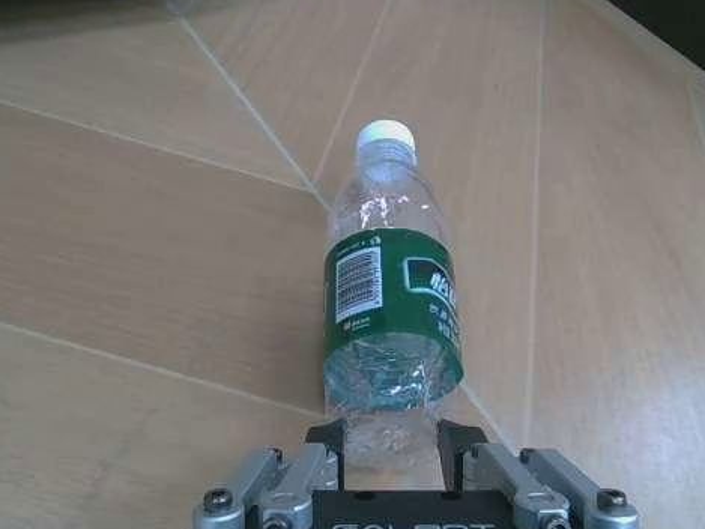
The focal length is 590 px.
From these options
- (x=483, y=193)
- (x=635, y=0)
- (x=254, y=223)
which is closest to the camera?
(x=254, y=223)

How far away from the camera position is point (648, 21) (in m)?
0.593

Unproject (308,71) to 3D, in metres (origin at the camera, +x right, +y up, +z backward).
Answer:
(-0.032, 0.141, -0.441)

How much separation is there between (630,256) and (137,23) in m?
0.380

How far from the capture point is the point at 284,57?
447 mm

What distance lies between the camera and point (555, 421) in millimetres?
287

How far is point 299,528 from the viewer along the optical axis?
125mm

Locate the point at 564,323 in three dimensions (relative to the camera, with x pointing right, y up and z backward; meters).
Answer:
(0.120, -0.034, -0.329)

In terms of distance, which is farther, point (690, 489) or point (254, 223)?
point (254, 223)

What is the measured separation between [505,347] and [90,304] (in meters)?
0.210

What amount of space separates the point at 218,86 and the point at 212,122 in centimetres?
3.9

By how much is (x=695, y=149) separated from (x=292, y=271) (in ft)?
1.175

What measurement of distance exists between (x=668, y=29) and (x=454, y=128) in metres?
0.307

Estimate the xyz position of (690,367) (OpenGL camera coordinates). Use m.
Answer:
(0.192, -0.058, -0.325)

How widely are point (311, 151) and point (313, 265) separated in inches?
3.77

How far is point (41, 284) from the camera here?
0.285 meters

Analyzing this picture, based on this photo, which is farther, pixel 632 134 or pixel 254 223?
pixel 632 134

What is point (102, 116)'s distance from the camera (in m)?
0.370

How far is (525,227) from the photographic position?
375 mm

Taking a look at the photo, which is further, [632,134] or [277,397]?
[632,134]

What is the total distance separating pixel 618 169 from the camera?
1.431 ft

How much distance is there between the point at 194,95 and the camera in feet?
1.310

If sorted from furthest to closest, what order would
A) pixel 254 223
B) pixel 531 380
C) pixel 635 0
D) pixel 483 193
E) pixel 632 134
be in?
pixel 635 0 > pixel 632 134 > pixel 483 193 > pixel 254 223 > pixel 531 380
